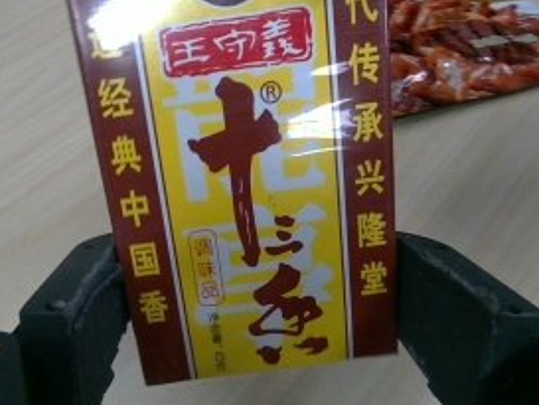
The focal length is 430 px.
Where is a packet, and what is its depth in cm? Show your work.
Position in the image: (237, 83)
Edge pixels: (107, 191), (391, 177)
Apparent size = √((391 - 107)² + (191 - 177)²) = 284 px
Actual size ≈ 5.4 cm
Depth = focal length · actual size / apparent size = 430 · 5.4 / 284 = 8.2 cm
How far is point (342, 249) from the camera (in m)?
0.085
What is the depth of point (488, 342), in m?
0.068
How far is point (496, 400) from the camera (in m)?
0.070
